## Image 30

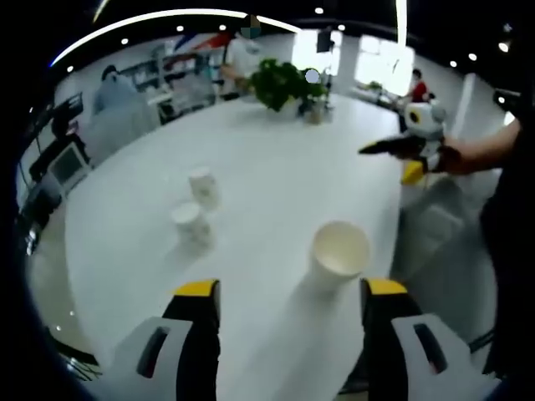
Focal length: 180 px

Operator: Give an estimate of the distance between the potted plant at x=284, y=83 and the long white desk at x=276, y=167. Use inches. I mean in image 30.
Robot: 15.9
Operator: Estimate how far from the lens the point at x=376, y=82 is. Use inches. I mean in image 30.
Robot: 116.8
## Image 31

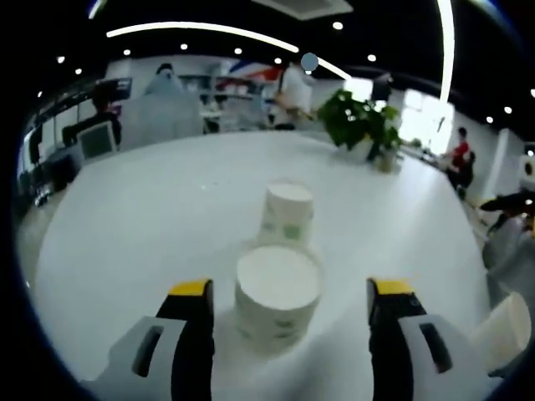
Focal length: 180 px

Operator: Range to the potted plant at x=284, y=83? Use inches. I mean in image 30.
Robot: 23.5
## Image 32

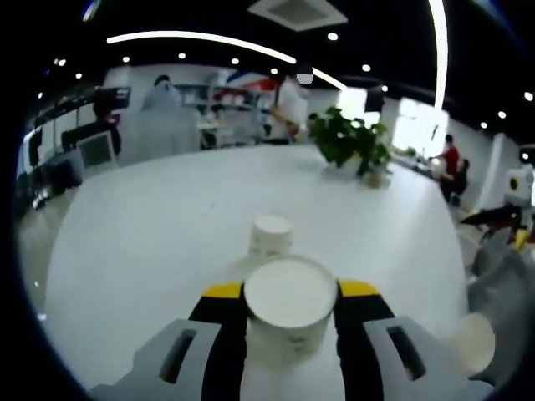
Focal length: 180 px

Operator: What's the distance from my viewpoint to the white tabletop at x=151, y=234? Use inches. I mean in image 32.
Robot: 10.7
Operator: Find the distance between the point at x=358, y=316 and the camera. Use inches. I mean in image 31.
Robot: 5.9
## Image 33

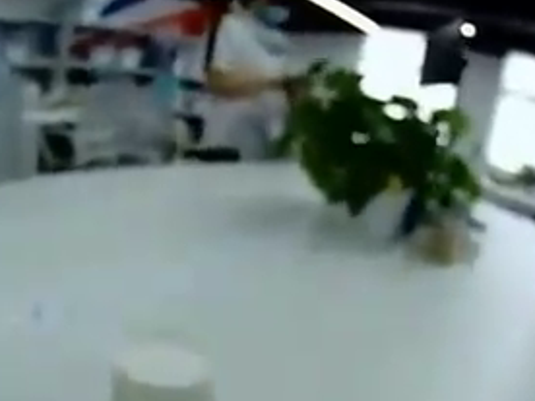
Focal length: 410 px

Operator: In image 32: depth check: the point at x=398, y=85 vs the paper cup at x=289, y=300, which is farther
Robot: point at x=398, y=85
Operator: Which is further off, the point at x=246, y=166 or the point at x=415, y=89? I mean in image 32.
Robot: point at x=415, y=89
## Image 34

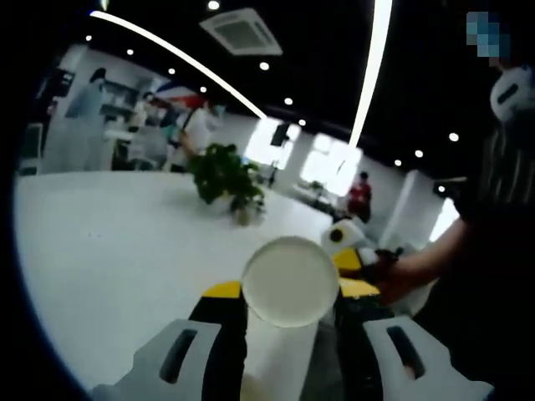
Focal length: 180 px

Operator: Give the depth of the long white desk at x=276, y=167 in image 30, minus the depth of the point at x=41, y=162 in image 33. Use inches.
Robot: -78.1
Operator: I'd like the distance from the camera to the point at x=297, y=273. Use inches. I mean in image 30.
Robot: 10.7
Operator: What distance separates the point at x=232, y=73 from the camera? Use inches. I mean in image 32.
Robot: 154.5
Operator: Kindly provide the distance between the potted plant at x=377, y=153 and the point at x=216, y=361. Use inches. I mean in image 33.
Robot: 17.9
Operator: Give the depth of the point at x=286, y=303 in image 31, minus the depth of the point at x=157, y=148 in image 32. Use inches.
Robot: -24.5
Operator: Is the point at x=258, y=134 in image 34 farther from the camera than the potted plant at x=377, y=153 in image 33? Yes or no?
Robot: yes
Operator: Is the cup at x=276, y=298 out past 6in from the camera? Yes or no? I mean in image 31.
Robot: no
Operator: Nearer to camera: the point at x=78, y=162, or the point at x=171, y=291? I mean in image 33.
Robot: point at x=171, y=291
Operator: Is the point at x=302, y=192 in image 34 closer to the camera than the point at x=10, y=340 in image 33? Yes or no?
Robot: no
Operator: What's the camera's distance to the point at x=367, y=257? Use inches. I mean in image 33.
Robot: 25.9
